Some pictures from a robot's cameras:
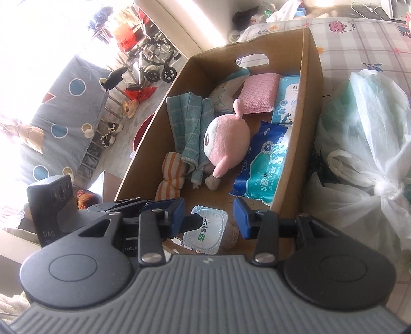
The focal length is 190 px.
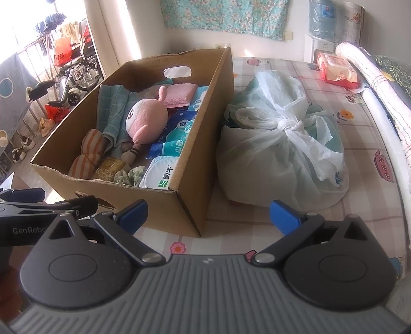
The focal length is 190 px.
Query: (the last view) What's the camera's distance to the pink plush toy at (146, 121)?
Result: 323 mm
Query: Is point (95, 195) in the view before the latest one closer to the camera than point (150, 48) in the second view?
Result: yes
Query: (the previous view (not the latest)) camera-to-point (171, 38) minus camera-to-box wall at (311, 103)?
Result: 1142 mm
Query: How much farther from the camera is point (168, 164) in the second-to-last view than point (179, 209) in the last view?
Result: 192 mm
